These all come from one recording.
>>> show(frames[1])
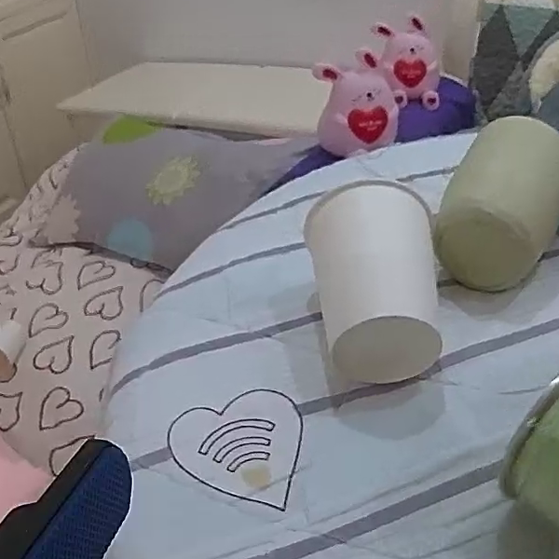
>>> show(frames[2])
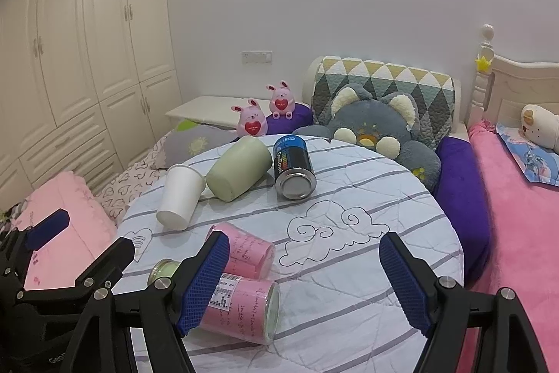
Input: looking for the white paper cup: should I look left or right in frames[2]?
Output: Left.
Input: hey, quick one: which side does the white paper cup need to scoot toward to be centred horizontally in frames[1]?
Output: Left.
